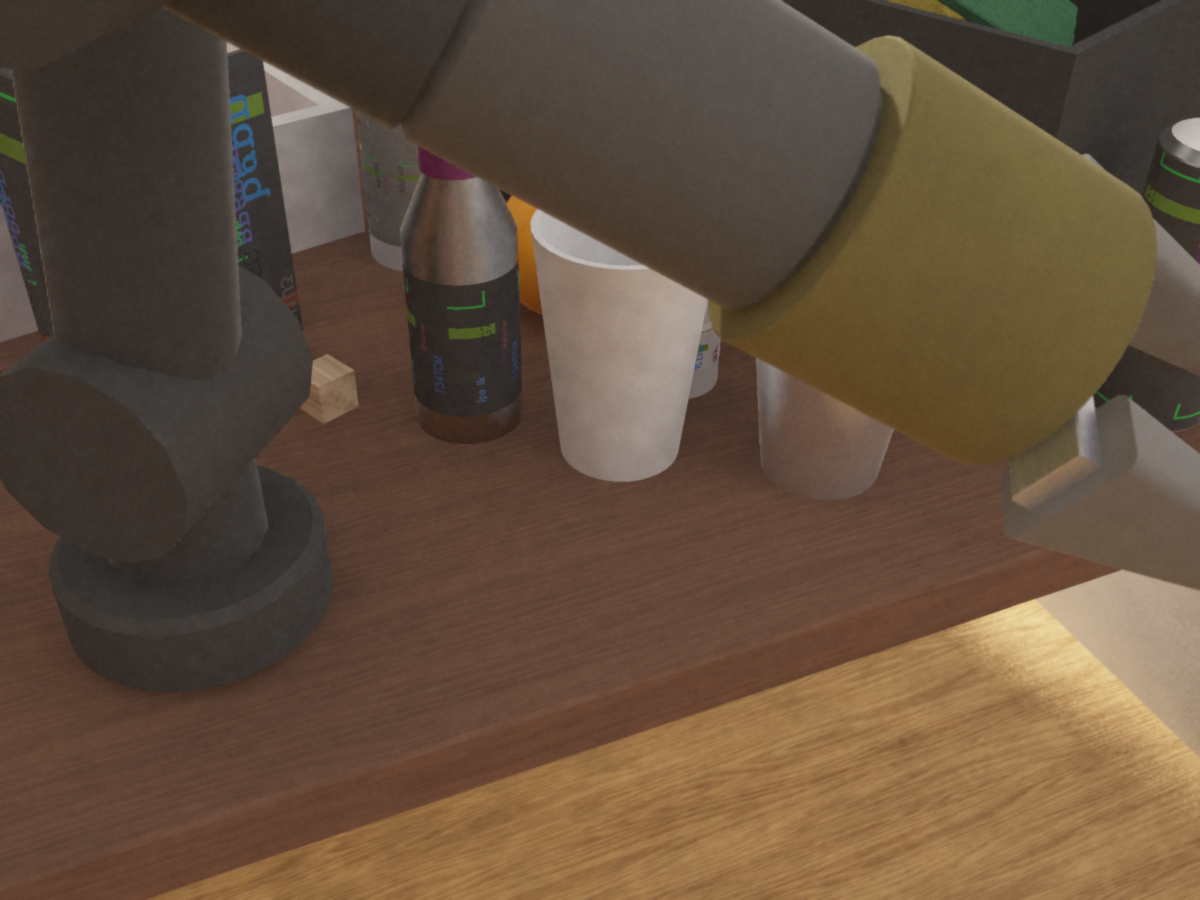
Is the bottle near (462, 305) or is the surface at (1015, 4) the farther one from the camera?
the surface at (1015, 4)
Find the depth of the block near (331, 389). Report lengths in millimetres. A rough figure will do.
approximately 566 millimeters
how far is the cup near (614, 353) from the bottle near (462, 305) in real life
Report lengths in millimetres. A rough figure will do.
approximately 71 millimeters
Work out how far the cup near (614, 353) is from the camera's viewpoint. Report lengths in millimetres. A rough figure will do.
approximately 493 millimeters
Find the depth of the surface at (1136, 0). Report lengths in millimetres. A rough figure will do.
approximately 743 millimeters
